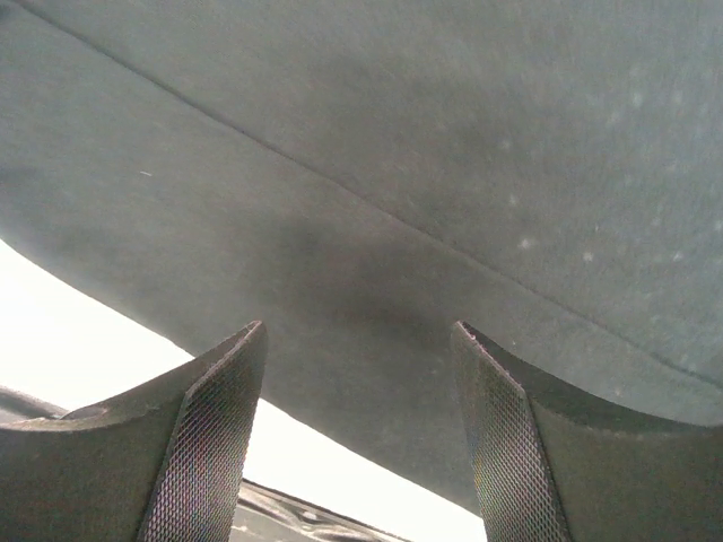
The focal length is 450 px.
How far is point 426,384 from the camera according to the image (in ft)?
0.635

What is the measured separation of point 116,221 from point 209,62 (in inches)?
3.24

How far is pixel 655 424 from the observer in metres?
0.067

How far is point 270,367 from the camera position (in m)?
0.207

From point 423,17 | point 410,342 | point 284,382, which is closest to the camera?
point 423,17

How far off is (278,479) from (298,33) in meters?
0.209

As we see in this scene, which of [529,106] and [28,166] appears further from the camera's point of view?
[28,166]

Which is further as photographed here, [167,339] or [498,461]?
[167,339]

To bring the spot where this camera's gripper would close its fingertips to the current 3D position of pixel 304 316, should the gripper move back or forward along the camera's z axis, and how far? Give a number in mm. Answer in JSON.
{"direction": "forward", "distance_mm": 44}

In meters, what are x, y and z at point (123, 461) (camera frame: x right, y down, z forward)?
(-0.034, 0.026, 0.062)

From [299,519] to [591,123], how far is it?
0.237 m

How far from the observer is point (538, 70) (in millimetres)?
142

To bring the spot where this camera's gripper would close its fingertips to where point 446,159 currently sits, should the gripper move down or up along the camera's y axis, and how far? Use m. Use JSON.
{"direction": "up", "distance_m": 0.060}

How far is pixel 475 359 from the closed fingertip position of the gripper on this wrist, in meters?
0.043

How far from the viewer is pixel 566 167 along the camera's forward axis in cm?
15.1

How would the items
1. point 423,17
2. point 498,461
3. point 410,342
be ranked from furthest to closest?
point 410,342 > point 423,17 > point 498,461

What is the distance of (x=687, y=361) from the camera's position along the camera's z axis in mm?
167

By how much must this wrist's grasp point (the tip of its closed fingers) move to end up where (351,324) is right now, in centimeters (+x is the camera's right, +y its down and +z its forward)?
(-0.3, 0.2, 4.1)

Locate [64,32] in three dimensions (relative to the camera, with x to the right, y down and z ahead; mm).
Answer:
(-114, -94, 168)

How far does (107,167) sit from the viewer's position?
0.186m

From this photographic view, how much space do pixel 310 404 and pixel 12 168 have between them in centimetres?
17.1

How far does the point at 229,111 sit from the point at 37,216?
0.364ft

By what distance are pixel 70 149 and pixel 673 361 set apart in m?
0.259

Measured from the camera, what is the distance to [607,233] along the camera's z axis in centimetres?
15.6

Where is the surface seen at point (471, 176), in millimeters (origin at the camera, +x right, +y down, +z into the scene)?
(39, -35, 158)

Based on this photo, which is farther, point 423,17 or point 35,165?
point 35,165

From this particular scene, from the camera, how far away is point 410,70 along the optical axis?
149 millimetres
